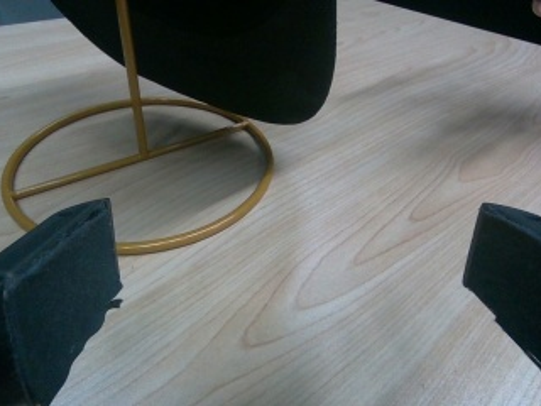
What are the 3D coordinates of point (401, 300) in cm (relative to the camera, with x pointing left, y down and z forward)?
(-5.7, 4.3, 16.3)

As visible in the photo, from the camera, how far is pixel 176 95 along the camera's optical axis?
0.300m

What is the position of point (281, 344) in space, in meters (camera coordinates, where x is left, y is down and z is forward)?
(-0.004, 0.055, 0.143)

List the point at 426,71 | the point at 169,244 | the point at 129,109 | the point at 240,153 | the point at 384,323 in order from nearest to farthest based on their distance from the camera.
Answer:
the point at 384,323 < the point at 169,244 < the point at 240,153 < the point at 129,109 < the point at 426,71

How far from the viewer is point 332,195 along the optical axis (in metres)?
0.216

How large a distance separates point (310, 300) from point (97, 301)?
100mm

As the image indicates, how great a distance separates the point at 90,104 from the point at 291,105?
0.607 ft

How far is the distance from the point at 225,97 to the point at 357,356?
135 mm

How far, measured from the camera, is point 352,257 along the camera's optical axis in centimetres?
18.0

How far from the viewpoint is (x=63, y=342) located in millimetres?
66

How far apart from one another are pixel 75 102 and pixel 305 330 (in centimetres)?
25.4

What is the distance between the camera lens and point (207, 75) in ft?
0.597

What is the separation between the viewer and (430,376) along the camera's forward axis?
5.41 inches

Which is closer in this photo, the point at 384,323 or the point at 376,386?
the point at 376,386

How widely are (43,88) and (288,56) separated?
0.246m

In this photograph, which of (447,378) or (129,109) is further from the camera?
(129,109)

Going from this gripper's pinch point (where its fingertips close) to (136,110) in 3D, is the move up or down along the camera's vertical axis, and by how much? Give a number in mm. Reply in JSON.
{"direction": "up", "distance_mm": 60}

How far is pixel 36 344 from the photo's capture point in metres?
0.059

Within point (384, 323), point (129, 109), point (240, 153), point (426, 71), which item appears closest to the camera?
point (384, 323)

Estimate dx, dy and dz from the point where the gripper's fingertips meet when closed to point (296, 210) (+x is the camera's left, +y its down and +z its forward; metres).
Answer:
(-0.009, -0.003, 0.090)

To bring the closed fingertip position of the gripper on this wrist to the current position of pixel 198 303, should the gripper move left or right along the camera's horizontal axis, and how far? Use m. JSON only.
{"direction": "left", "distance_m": 0.036}

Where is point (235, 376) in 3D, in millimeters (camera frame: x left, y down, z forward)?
(13, 63, 132)

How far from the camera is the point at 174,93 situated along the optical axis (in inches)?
11.88

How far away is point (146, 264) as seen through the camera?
0.168 metres

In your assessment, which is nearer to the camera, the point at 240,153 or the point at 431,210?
the point at 431,210

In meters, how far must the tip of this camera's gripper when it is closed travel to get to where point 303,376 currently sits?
0.060

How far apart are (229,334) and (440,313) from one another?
9.0cm
